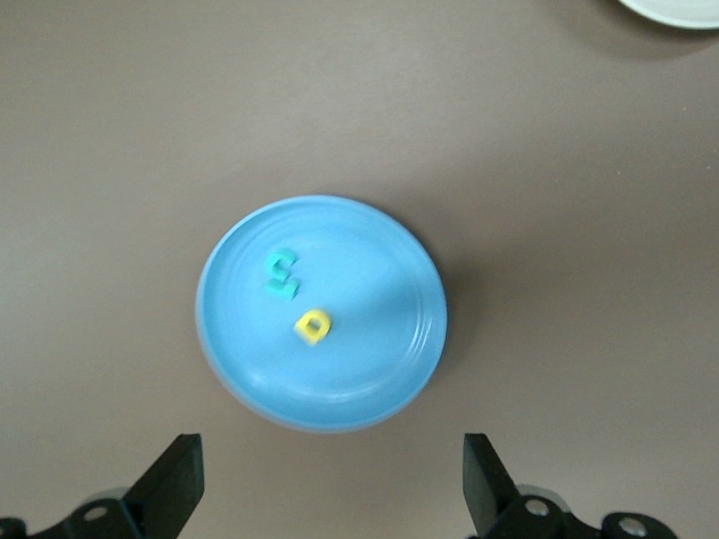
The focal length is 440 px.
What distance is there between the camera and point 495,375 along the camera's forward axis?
1.238 feet

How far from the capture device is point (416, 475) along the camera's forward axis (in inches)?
16.16

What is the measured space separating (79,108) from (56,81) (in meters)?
0.02

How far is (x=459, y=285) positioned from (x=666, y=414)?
217 mm

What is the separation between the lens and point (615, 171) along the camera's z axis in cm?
32.7

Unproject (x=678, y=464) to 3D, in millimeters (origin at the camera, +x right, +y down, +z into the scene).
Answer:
(286, 175, 388)

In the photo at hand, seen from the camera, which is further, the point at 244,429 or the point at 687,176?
the point at 244,429

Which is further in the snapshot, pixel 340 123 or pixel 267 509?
pixel 267 509

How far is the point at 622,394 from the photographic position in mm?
374

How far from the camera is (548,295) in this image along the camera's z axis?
1.165ft

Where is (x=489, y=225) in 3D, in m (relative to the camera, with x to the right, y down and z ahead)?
(0.101, -0.035, 0.344)

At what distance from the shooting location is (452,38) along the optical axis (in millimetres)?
311

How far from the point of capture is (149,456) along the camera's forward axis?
42.6 cm

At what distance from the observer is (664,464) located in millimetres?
389

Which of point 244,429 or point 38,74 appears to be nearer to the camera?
point 38,74

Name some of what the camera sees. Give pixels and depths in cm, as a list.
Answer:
- blue plate (382, 362): 37.3 cm

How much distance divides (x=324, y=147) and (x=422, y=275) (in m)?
0.12

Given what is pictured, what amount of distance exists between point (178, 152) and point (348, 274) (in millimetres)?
163
